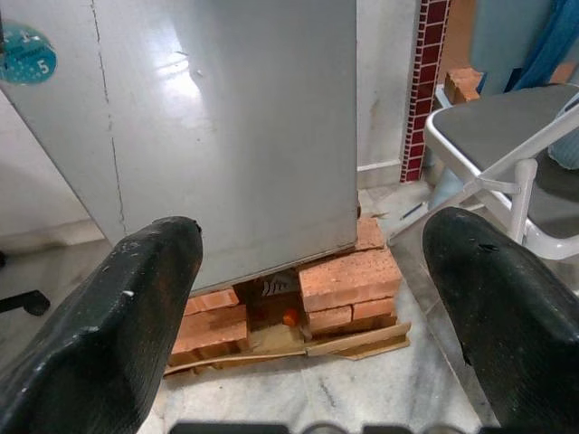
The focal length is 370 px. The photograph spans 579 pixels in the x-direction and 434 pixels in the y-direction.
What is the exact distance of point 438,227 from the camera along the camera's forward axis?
0.317 ft

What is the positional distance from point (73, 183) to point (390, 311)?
65.6 centimetres

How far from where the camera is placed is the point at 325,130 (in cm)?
57.0

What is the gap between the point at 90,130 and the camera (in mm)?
474

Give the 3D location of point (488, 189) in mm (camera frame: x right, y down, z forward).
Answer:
(317, -45, 584)

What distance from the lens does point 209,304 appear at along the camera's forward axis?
872 millimetres

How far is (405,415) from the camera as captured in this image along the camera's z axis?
0.74 m

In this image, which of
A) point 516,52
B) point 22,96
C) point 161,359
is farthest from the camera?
point 516,52

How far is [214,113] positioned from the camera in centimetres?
50.2

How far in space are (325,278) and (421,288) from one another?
1.022 feet

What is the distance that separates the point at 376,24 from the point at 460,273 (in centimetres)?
95.0

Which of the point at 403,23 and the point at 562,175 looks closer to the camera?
the point at 562,175

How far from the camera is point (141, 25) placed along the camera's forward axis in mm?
411

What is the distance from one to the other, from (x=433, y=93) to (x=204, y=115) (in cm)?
74.5

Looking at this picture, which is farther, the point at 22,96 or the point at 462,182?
the point at 462,182

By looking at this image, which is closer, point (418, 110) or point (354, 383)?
point (354, 383)

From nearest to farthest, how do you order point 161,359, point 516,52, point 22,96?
point 161,359, point 22,96, point 516,52

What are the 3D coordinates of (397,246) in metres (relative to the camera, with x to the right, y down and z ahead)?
(0.301, 0.081, 1.026)

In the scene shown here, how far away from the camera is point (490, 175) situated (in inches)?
22.24

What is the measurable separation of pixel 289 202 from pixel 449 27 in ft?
2.19

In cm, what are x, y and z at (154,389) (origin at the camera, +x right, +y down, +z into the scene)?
(-2.8, 3.6, 7.6)

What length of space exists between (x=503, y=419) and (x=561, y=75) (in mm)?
952

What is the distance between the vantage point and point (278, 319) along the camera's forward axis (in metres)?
0.91
